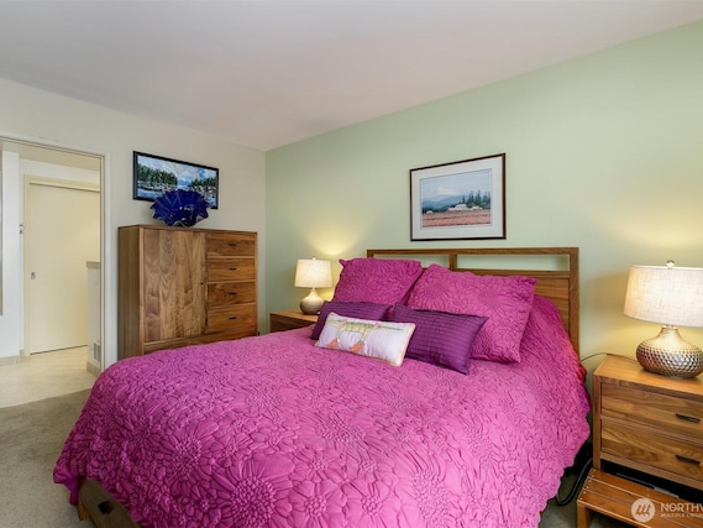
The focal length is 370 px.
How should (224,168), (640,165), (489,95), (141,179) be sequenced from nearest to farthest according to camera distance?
(640,165) < (489,95) < (141,179) < (224,168)

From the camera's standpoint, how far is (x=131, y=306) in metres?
2.97

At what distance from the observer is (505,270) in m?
2.50

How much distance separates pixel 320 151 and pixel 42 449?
122 inches

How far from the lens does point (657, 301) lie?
1679mm

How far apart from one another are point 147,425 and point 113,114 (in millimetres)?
2946

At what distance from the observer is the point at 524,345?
1915 mm

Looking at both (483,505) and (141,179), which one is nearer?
(483,505)

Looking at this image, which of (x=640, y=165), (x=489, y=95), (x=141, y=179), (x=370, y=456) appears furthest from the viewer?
(x=141, y=179)

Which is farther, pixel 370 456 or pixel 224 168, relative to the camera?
pixel 224 168

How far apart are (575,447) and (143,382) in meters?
1.89

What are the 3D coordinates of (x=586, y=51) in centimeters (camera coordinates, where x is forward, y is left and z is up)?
(218, -138, 125)

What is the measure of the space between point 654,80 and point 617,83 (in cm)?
17

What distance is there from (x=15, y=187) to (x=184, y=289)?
9.12 ft

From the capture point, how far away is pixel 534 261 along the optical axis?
242cm

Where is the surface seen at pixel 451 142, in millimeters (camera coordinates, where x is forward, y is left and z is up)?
(2768, -746, 905)

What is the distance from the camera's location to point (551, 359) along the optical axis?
6.14 feet

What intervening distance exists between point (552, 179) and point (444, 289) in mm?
1027

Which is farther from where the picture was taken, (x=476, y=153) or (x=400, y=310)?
(x=476, y=153)

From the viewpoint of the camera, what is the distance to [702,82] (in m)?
1.89

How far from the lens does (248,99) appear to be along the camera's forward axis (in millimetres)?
2888

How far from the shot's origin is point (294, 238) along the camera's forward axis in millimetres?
3965

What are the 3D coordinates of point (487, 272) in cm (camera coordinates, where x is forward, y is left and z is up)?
(254, -93, -6)
